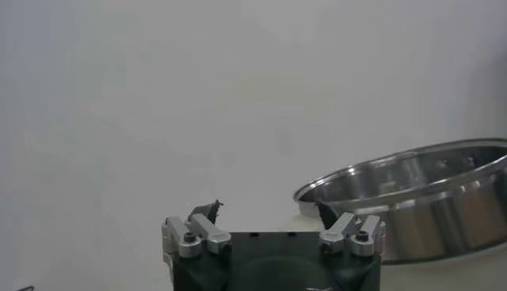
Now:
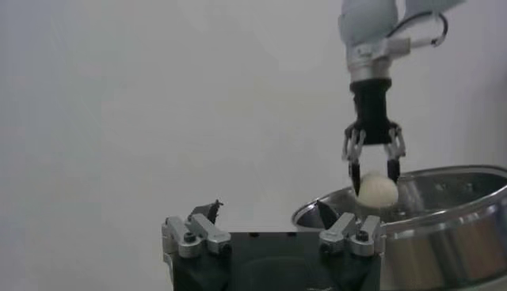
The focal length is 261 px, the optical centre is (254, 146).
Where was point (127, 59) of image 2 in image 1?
[123, 44]
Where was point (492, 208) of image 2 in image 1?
[493, 176]
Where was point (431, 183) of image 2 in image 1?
[433, 159]
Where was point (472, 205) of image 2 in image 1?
[474, 174]
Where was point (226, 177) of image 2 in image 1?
[228, 161]
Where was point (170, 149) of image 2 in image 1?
[170, 134]
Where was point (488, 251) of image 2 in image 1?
[489, 218]
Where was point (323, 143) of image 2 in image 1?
[324, 125]
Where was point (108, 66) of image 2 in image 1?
[104, 52]
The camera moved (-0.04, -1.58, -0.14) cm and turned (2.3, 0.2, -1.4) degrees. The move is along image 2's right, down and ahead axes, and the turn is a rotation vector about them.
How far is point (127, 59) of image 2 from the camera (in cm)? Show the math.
Match in image 1: (123, 44)
Lens distortion: small
With the camera's turn undone = (123, 44) rotated by (-2.3, -0.2, 1.4) degrees = (126, 53)
Shift in y = 53 − 59 = -6 px, too small to triangulate
Depth ≈ 62.9 cm
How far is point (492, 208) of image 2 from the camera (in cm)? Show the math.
Match in image 1: (493, 176)
Lens distortion: small
With the camera's turn undone = (493, 176) rotated by (-2.3, -0.2, 1.4) degrees = (492, 192)
Shift in y = 192 − 208 = -16 px
Pixels from centre = 192 − 146 = 46 px
Depth = (focal length × move down − pixels from centre × move ahead) ÷ shift = (261 × (-1.58) − 46 × (-0.14)) ÷ (-16) = (-412.38 − (-6.44)) ÷ (-16) = -405.94 ÷ (-16) = 25.4 cm
